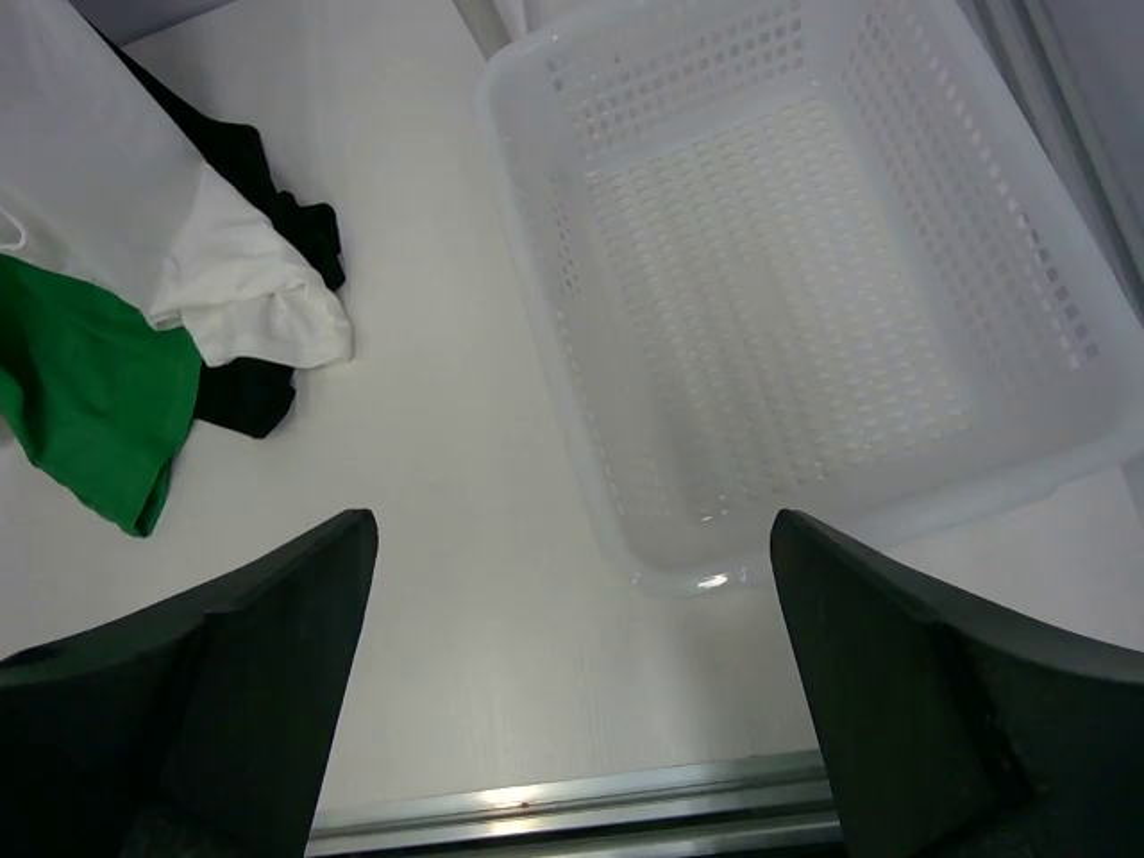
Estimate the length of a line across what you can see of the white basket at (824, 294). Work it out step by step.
Real size: about 26.7 cm
Edge pixels: (537, 338), (1056, 177)
Size in pixels = sqrt((1056 - 537)^2 + (338 - 177)^2) = 543 px
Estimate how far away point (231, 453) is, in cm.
53.7
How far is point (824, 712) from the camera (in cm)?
12.0
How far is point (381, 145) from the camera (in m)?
0.57
